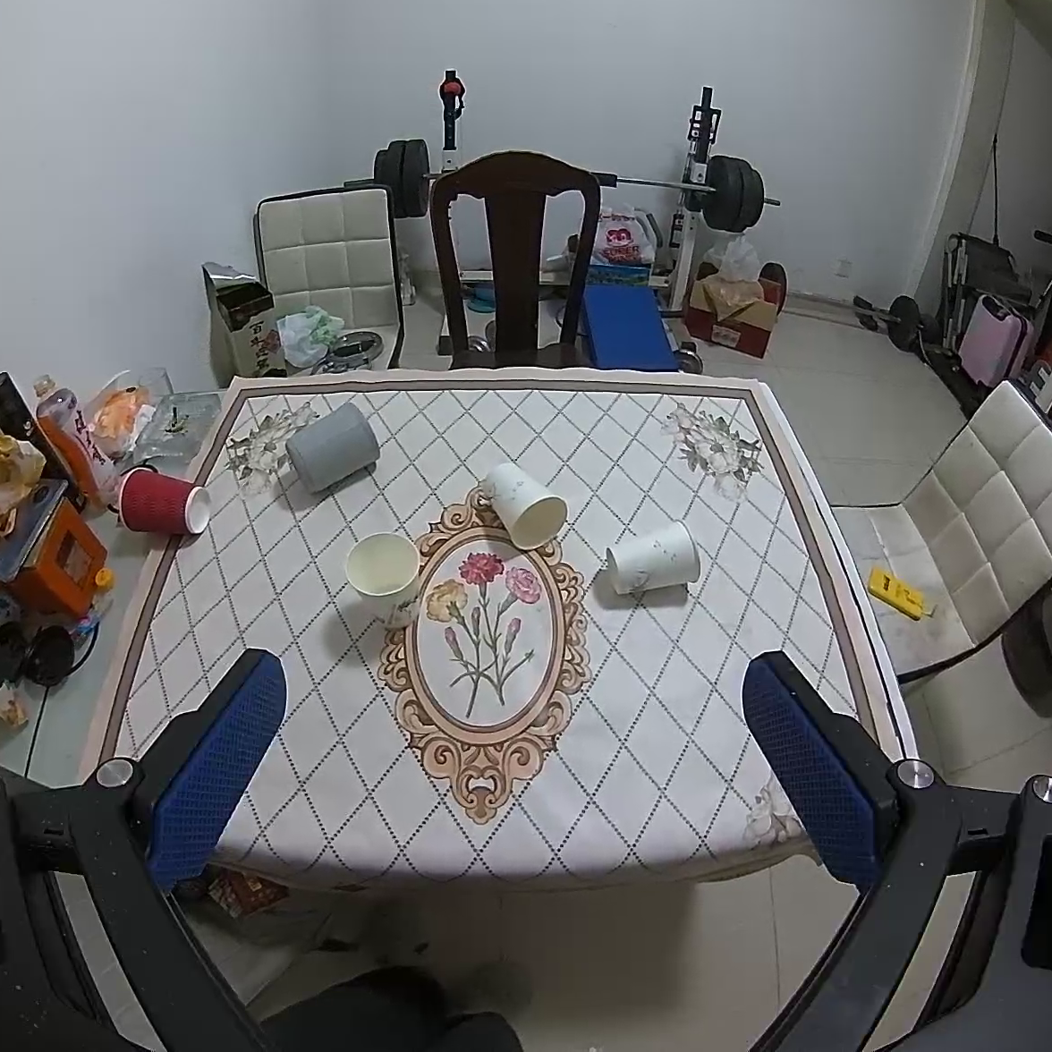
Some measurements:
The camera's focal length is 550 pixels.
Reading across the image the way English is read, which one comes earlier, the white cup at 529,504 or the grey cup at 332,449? the grey cup
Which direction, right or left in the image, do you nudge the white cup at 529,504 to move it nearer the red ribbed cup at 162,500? left
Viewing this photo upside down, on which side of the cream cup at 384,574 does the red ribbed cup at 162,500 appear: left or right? right
